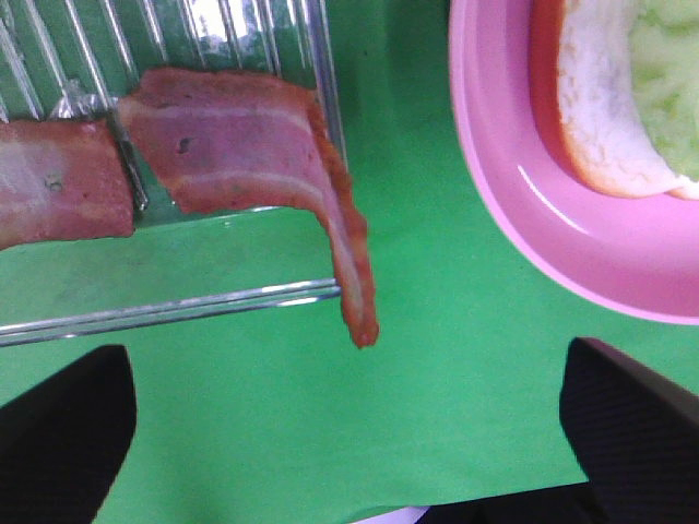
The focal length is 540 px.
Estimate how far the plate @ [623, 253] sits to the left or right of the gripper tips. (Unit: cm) 10 centimeters to the right
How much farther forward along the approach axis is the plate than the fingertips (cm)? 8 centimeters
